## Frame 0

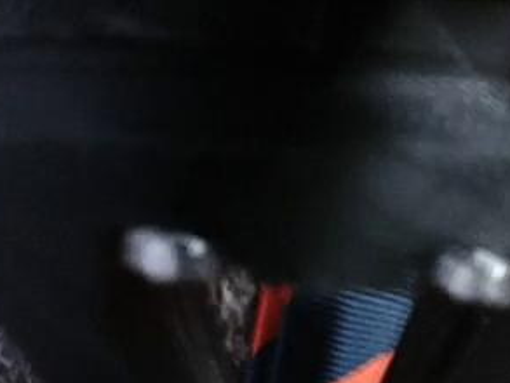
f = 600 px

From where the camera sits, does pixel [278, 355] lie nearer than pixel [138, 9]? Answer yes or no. no
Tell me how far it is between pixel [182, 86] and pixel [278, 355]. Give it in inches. 3.3 inches
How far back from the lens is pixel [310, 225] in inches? 1.4 inches
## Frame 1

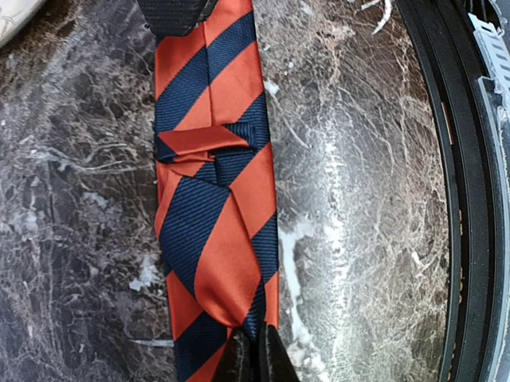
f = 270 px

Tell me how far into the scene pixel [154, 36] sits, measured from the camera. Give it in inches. 5.5 inches
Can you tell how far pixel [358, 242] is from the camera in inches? 5.1 inches
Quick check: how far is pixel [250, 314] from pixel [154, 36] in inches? 6.2 inches
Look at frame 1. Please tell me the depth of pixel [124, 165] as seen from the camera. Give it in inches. 5.1 inches
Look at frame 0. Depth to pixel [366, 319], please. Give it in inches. 4.2 inches
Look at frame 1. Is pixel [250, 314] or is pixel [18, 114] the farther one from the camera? pixel [18, 114]
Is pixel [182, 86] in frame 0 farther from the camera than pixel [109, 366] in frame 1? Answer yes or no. no
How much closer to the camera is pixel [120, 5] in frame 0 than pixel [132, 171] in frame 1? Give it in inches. 3.9 inches
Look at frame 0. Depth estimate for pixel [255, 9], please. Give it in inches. 1.2 inches
